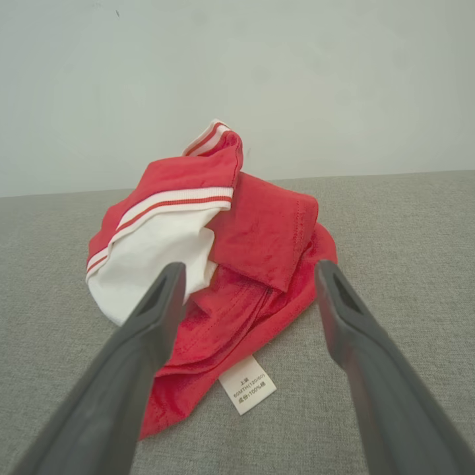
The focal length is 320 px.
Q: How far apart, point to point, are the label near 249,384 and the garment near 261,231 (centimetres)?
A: My estimate is 9.9 cm.
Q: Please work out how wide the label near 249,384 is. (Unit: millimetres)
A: About 26 mm, judging by the image.
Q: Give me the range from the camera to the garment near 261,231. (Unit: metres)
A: About 0.219 m from the camera.
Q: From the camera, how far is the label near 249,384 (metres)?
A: 0.193 m or so.
